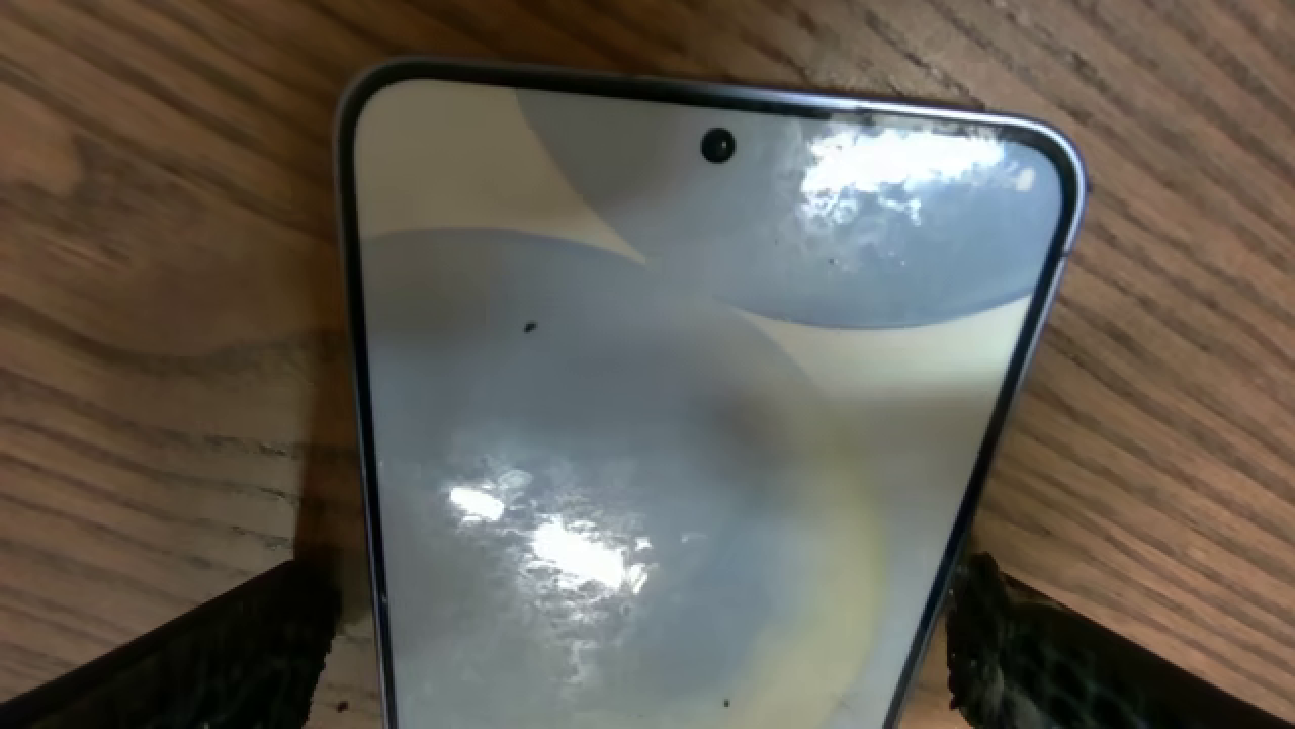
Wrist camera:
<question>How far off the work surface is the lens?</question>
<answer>0.076 m</answer>
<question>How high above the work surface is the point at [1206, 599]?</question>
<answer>0.000 m</answer>
